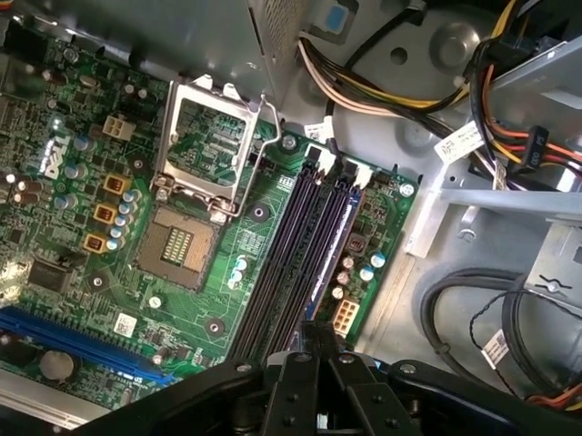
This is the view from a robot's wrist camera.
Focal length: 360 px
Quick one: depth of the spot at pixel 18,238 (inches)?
8.3
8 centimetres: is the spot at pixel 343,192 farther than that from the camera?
Yes
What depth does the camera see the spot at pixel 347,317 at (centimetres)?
20.3
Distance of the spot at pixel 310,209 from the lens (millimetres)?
202
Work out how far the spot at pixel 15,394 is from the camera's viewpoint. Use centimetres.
20.7
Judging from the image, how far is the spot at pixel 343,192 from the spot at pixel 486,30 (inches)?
5.0
